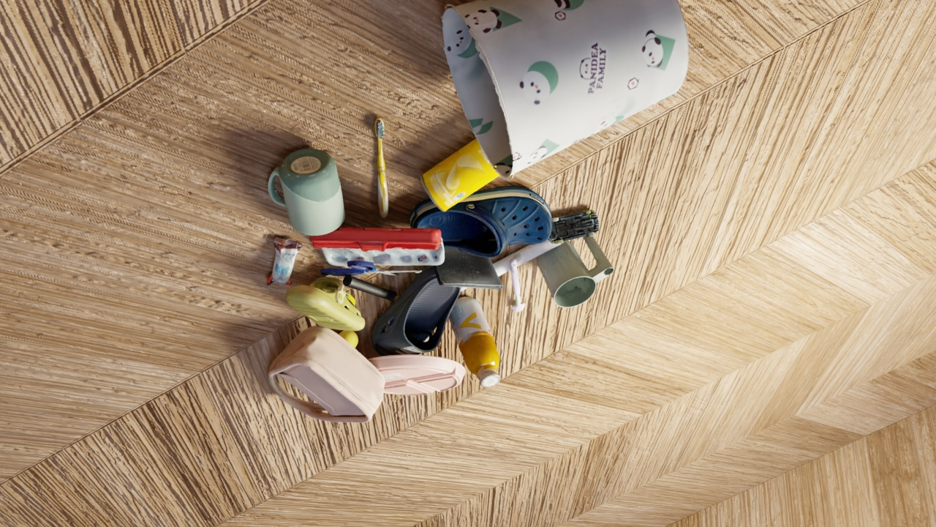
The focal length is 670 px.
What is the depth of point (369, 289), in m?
1.172
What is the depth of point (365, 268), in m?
1.130
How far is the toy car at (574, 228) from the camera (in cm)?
121.4
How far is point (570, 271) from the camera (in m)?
1.210
